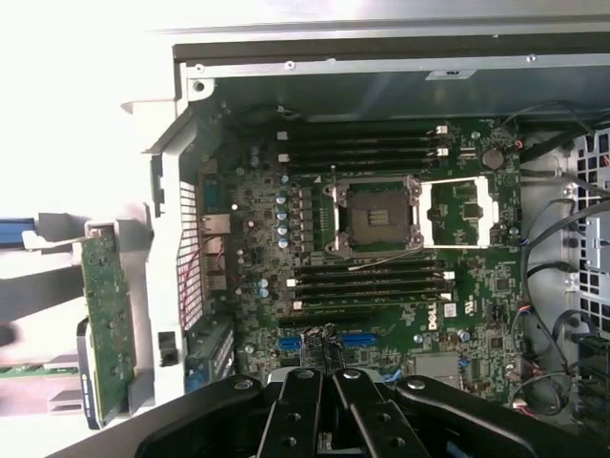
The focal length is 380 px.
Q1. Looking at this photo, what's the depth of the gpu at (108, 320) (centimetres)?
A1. 31.5 cm.

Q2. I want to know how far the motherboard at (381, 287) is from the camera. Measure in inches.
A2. 14.2 in.

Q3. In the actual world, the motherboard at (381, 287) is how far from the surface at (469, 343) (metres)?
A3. 0.106 m.

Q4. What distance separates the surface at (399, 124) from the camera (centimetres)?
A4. 35.5 cm.

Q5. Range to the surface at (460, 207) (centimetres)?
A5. 36.4 cm.

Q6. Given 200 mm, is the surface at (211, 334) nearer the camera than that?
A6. No.

